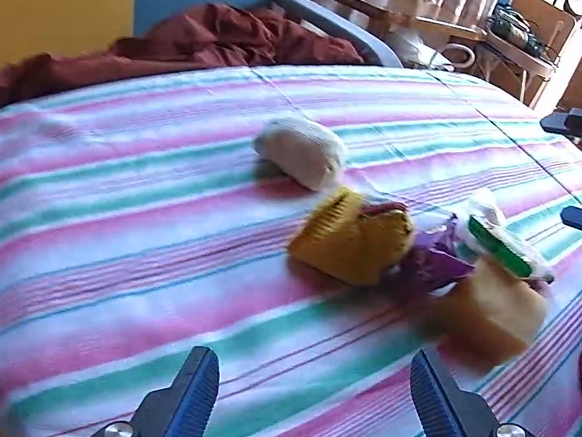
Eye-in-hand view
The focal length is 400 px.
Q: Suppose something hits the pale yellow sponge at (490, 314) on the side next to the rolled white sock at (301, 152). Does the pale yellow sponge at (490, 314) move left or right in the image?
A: right
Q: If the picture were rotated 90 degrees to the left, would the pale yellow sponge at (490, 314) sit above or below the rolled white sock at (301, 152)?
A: above
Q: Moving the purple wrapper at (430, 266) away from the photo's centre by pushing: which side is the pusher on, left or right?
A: left
